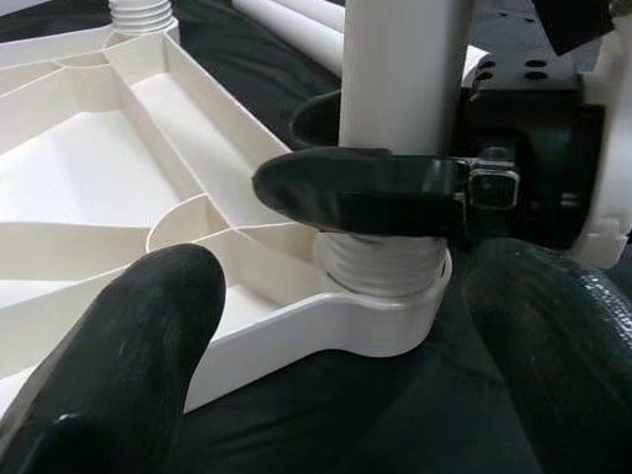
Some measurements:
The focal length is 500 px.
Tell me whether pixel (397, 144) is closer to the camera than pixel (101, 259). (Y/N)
Y
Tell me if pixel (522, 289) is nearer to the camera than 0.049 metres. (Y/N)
N
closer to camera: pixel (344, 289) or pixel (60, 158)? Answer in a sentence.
The closer one is pixel (344, 289).
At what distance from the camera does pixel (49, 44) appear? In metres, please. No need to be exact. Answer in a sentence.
The depth is 0.32 metres.
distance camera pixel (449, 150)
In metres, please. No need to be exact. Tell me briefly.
Around 0.15 metres.
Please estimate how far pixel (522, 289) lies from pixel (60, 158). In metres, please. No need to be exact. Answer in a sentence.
That's roughly 0.27 metres.
